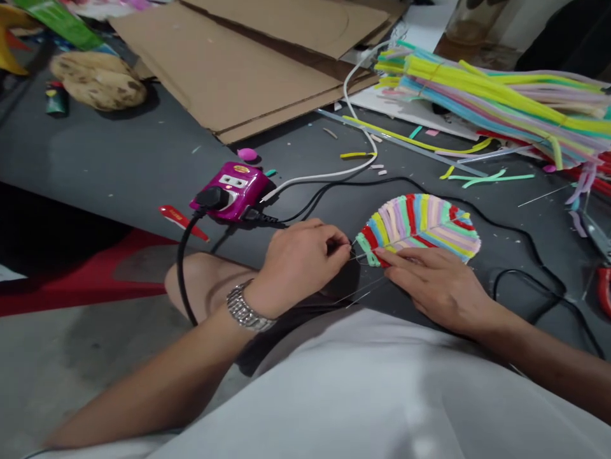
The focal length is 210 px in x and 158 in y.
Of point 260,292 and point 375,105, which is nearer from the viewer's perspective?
point 260,292

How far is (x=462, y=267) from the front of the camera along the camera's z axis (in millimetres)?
190

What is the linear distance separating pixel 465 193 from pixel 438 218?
70 mm

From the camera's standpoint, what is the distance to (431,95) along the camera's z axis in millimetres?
254

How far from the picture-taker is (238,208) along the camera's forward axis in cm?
29.7

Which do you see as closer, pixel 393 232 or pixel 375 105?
pixel 393 232

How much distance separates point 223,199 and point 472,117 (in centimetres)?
36.7

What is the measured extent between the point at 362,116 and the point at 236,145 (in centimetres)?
20.8

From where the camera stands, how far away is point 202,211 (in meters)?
0.286

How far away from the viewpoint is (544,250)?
215 millimetres

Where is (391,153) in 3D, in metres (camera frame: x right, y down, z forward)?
(0.131, -0.155, 0.296)

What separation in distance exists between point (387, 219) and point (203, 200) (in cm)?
23.1

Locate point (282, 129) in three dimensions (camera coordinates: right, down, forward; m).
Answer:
(-0.032, -0.210, 0.345)

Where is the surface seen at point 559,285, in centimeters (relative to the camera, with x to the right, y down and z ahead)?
(32.9, 9.8, 20.2)

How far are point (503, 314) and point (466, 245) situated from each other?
0.107m

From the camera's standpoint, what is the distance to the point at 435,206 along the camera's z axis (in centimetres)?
25.7

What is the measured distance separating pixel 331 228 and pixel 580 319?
354 millimetres

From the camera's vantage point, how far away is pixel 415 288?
0.594ft

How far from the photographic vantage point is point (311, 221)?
262 millimetres

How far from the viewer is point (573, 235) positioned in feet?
0.701

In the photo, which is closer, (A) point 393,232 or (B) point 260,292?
(B) point 260,292
